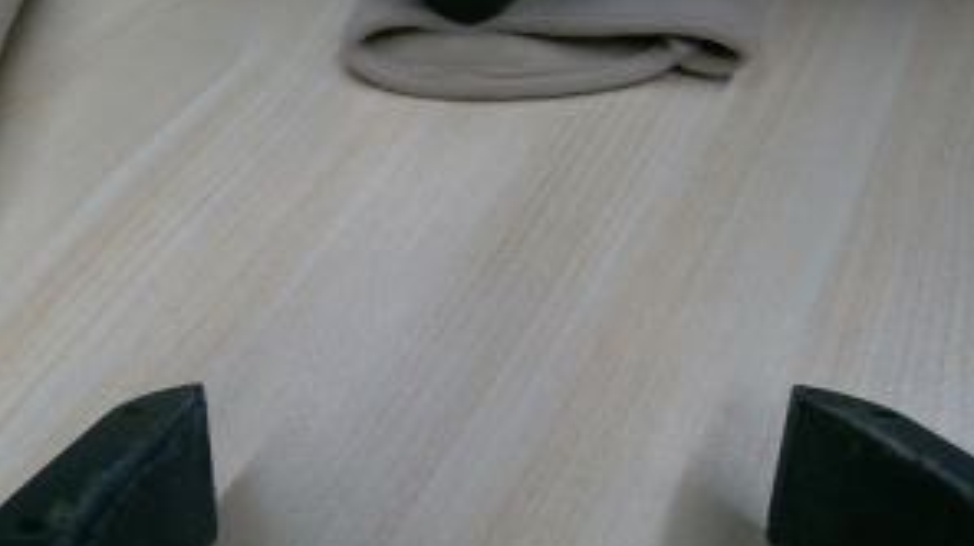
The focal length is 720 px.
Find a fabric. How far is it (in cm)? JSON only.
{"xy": [584, 41], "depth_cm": 14.8}
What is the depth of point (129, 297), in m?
0.122
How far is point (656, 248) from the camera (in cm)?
12.7
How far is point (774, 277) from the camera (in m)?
0.124
